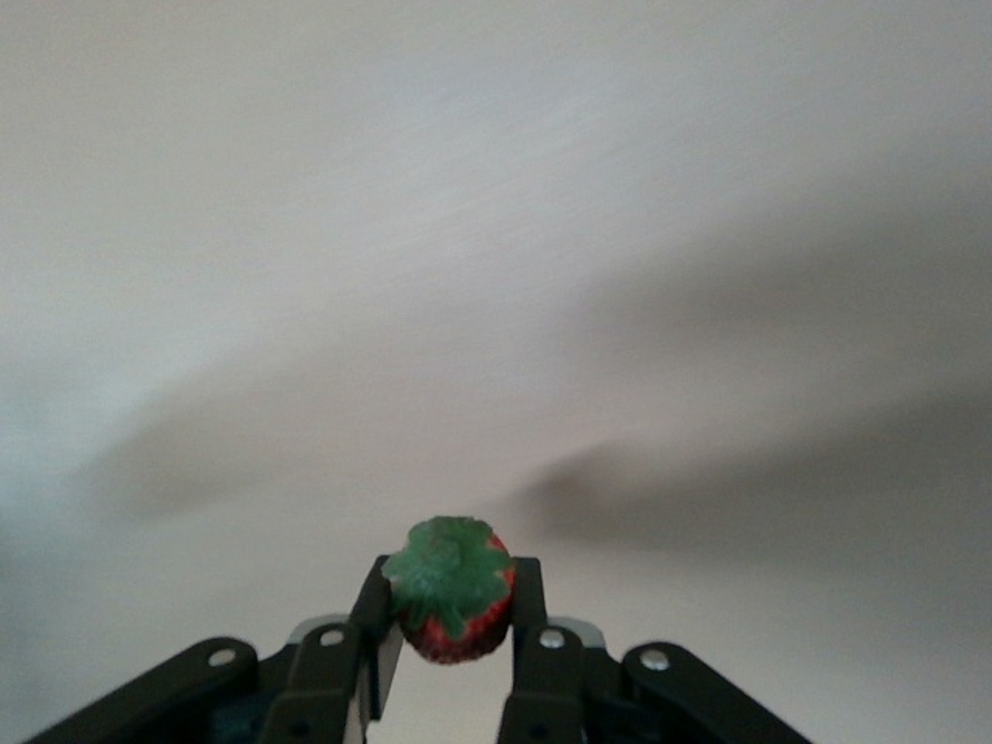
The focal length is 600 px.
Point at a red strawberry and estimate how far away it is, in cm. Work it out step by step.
Position in the image: (453, 577)
Endpoints: (435, 517), (471, 657)
Apparent size = sqrt((471 - 435)^2 + (657 - 517)^2) = 145 px
Actual size: about 3.3 cm
Depth = focal length * actual size / apparent size = 600 * 3.3 / 145 = 13.7 cm
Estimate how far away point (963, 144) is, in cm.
14.8
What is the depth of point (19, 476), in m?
0.287
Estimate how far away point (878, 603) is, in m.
0.180
